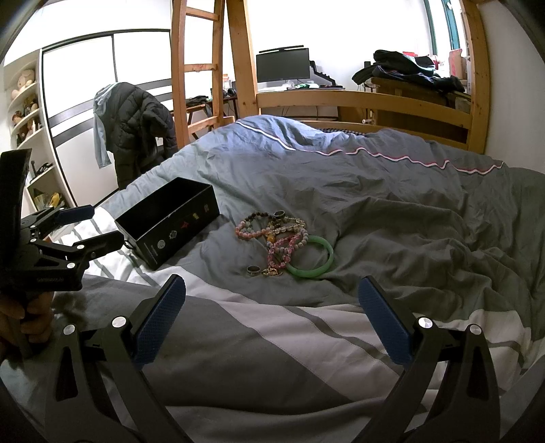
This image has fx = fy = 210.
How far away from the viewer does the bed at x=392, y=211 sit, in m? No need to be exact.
0.3 m
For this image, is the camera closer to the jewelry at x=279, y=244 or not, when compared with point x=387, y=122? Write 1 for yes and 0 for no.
1
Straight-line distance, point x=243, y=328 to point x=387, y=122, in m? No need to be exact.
1.0 m
